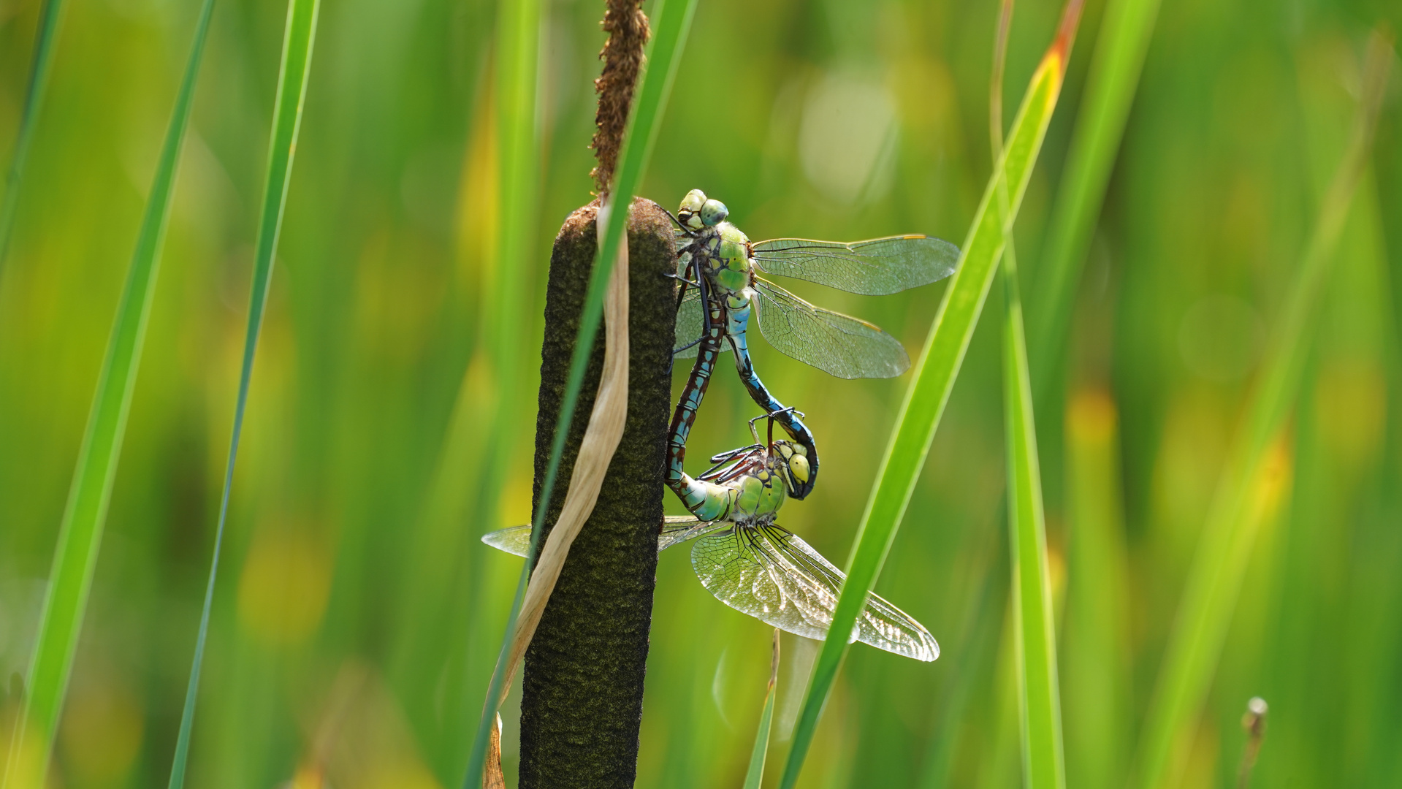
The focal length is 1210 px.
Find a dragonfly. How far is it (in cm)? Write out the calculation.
Position in the image: (764, 554)
Edges: (491, 532), (936, 646)
Size in pixels = √((936 − 491)² + (646 − 532)²) = 459 px
True size ≈ 9.9 cm
Depth = focal length × true size ÷ size in pixels = 1210 × 9.9 ÷ 459 = 26.1 cm
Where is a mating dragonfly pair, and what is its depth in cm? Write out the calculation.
Position in the image: (785, 462)
Edges: (764, 618), (785, 239)
Size in pixels = √((785 − 764)² + (618 − 239)²) = 380 px
True size ≈ 8.2 cm
Depth = focal length × true size ÷ size in pixels = 1210 × 8.2 ÷ 380 = 26.1 cm
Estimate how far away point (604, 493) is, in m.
0.172
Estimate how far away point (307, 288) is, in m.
0.351
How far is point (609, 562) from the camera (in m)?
0.172
